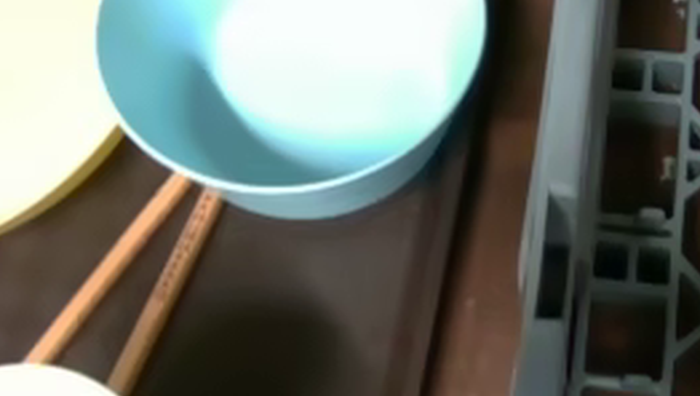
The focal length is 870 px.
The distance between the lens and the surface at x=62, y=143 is 33.0 centimetres.
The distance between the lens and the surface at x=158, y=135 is 28.1 centimetres.
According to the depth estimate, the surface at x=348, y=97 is 31.4 centimetres from the camera.
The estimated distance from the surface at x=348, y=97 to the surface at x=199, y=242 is 7.2 centimetres.
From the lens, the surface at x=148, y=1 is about 30.2 centimetres away.
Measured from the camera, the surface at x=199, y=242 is 30.7 centimetres away.
